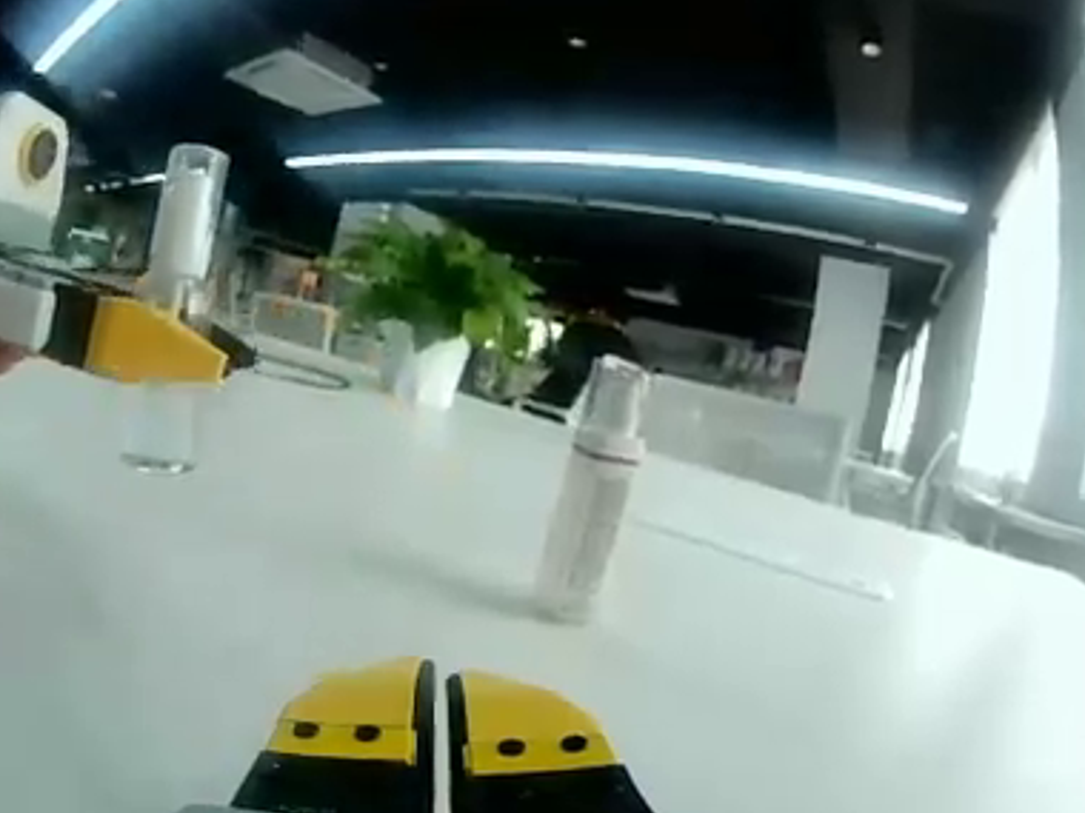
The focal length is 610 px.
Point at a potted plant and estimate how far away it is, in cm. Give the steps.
Position in the image: (458, 295)
Edge pixels: (375, 228), (470, 346)
Size in pixels = √((470 − 375)² + (346 − 228)²) = 151 px
Real size ≈ 25.8 cm
Depth = focal length × real size / size in pixels = 610 × 25.8 / 151 = 104.2 cm
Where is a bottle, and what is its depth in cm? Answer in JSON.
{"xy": [603, 446], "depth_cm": 26.4}
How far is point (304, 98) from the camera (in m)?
4.20
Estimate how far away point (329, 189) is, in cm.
559.6
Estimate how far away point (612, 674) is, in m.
0.22
